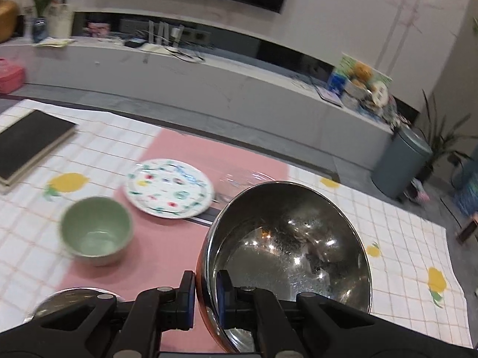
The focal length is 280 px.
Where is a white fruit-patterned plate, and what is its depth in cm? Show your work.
Position in the image: (161, 187)
Edge pixels: (127, 180), (213, 197)
Span in pixels = sqrt((213 - 127)^2 + (197 - 180)^2) = 88 px
Physical span: about 14.6 cm
Depth = focal length * physical span / span in pixels = 280 * 14.6 / 88 = 46.5 cm
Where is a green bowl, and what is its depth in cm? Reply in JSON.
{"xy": [96, 225], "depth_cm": 35.5}
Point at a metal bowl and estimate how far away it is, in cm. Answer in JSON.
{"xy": [280, 239], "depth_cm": 19.6}
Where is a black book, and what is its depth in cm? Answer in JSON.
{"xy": [11, 152], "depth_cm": 40.6}
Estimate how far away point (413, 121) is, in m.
1.485
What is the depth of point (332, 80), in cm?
145.3
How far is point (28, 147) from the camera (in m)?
0.426
